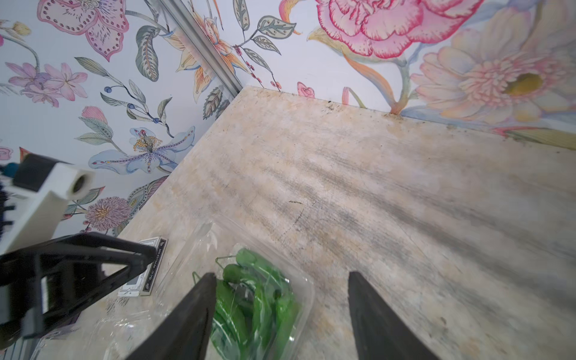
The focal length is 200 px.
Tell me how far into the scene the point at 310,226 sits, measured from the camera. Approx. 0.266 m
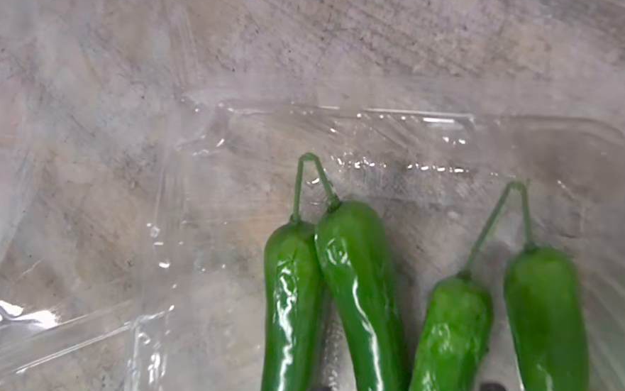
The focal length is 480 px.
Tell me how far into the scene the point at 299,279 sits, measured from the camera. Approx. 0.152 m
